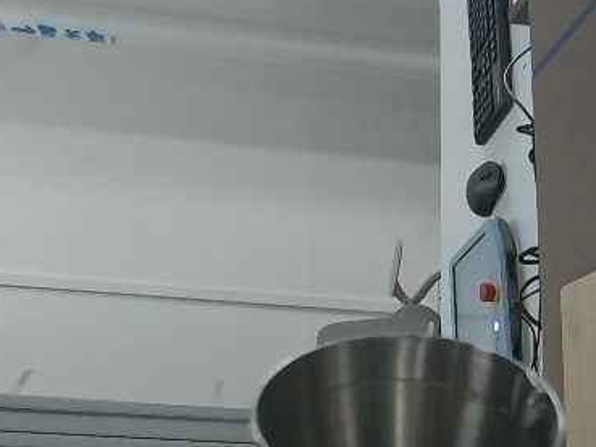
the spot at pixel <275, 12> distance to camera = 260.9 centimeters
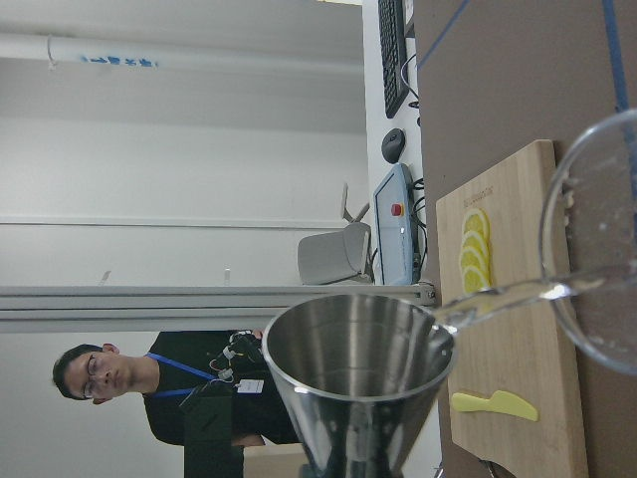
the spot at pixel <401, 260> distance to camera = 108.8 centimeters
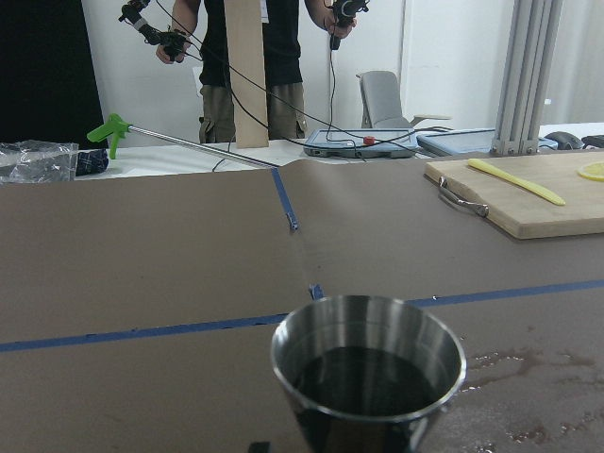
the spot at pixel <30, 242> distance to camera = 46.1 centimeters
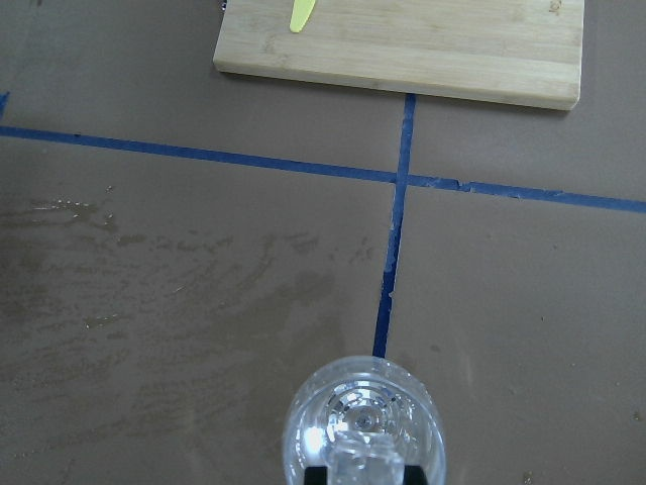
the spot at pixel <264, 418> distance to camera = 37.4 centimeters
